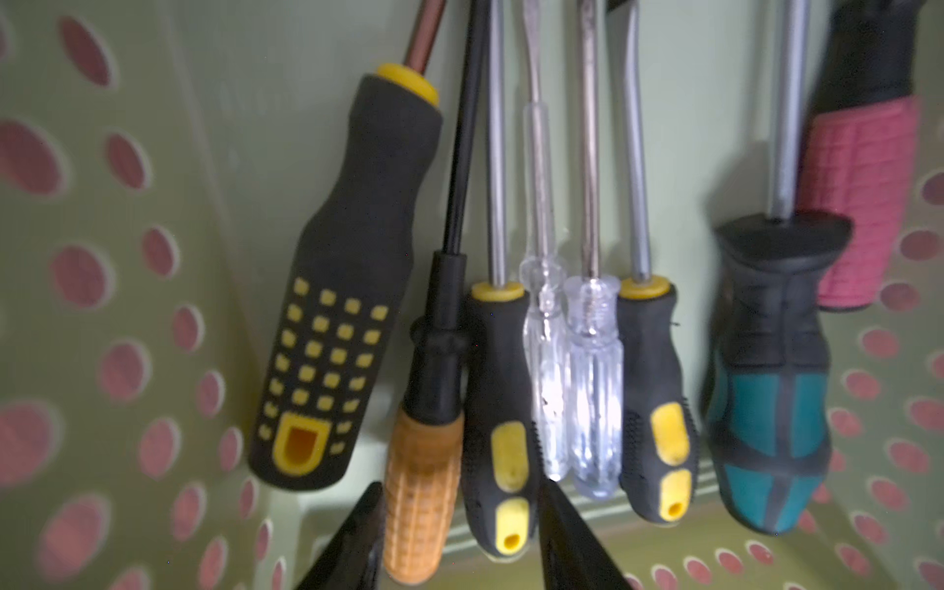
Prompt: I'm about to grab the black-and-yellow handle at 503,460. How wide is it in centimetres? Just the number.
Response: 1.9

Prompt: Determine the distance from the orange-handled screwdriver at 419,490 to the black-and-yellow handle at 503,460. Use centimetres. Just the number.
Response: 2.5

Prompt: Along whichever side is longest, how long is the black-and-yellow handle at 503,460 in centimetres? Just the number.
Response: 7.8

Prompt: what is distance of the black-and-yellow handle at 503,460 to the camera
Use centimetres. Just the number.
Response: 9.4

